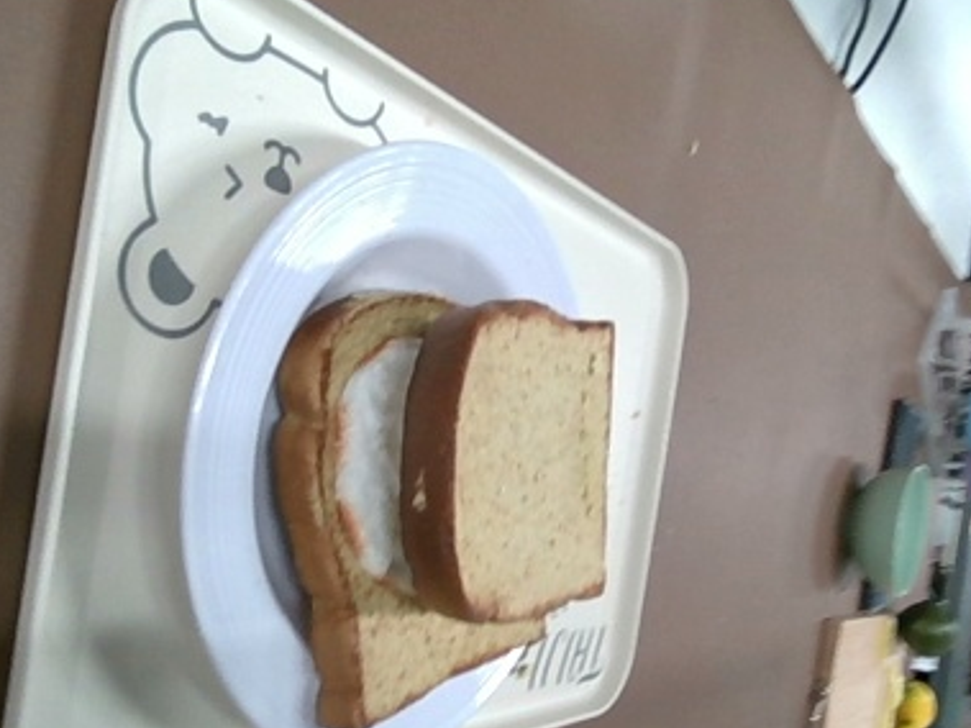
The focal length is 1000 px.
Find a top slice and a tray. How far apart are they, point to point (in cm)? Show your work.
Top slice: pixel (503, 485), depth ≈ 33.1 cm
Tray: pixel (236, 93), depth ≈ 30.8 cm
Offset in the image plane ≈ 14.8 cm
Depth offset = 33.1 - 30.8 = 2.3 cm
Straight-line distance = √(offset in the image plane² + depth offset²) = √(14.8² + 2.3²) = 15.0 cm
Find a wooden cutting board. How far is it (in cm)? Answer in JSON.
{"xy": [851, 703], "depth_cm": 104.9}
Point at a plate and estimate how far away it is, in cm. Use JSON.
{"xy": [411, 216], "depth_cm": 33.9}
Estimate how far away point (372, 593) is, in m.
0.332
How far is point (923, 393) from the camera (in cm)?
119.2
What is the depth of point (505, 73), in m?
0.426
